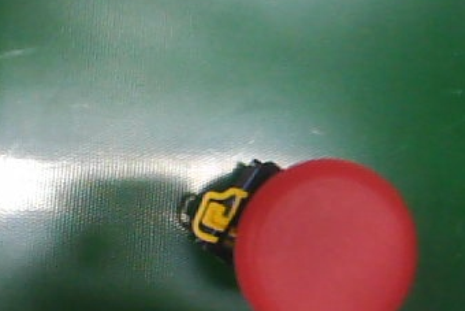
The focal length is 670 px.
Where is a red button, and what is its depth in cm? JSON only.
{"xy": [324, 243], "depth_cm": 14.4}
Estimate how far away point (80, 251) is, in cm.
20.1
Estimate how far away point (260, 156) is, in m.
0.211
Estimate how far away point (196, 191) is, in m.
0.207
